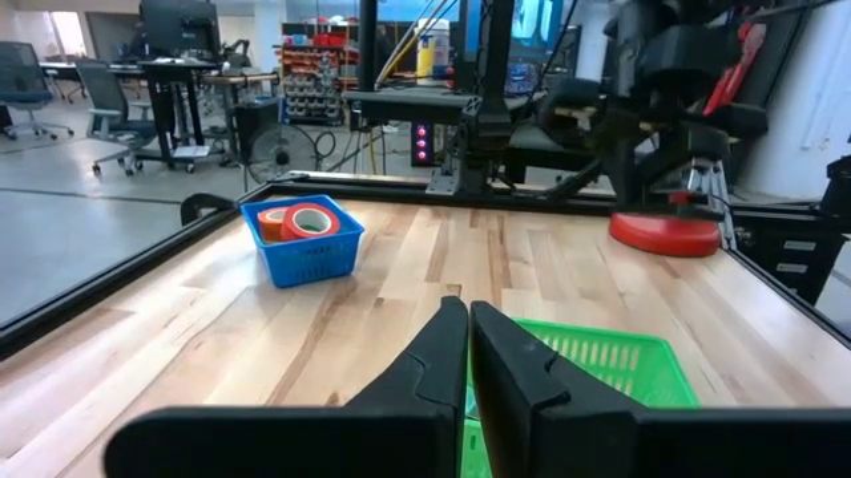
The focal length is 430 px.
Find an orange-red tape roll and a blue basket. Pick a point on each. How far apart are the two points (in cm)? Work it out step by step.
Orange-red tape roll: at (311, 221), depth ≈ 48.0 cm
Blue basket: at (302, 260), depth ≈ 43.9 cm
Gap across the image ≈ 4.3 cm
Depth gap = 48.0 − 43.9 = 4.1 cm
Total distance = √(gap across the image² + depth gap²) = √(4.3² + 4.1²) = 5.9 cm
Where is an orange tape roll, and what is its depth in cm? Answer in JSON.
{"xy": [270, 218], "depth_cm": 48.2}
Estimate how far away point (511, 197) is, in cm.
69.4
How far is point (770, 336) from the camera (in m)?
0.384
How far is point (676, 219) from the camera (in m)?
0.566
